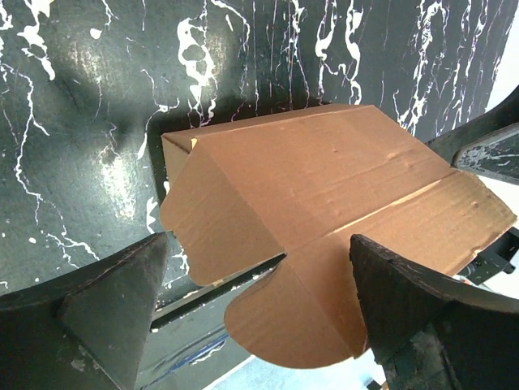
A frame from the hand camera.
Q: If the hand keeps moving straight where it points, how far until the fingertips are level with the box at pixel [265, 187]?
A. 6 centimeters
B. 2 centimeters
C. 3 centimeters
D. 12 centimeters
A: C
